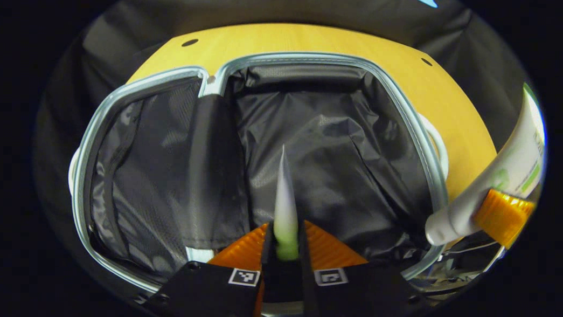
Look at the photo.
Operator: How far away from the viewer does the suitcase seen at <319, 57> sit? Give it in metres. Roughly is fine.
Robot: 0.18 metres, roughly.
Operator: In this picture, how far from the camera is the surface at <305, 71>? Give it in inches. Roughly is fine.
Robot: Somewhere near 8 inches.
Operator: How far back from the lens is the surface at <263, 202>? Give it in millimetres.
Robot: About 169 millimetres.
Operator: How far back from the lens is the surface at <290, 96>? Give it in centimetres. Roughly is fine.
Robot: Maybe 22 centimetres.
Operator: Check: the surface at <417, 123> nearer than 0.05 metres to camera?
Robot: No
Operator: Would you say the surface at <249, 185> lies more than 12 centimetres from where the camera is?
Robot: Yes
